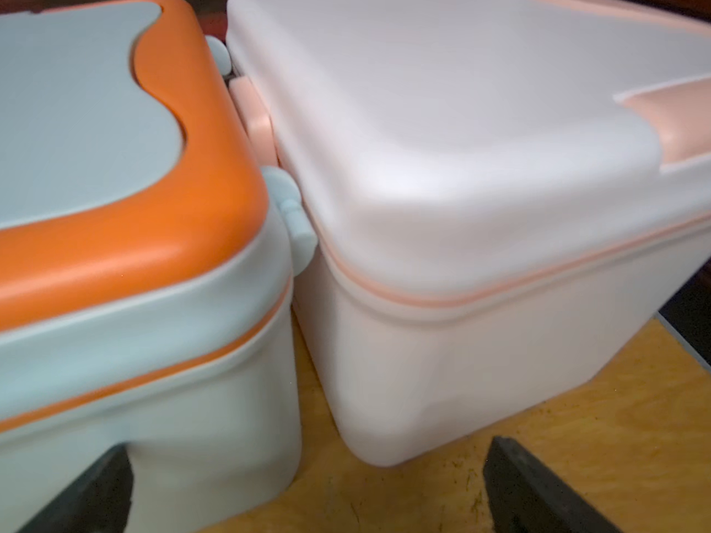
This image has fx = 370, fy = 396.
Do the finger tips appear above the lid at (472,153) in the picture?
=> no
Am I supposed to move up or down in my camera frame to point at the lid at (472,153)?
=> up
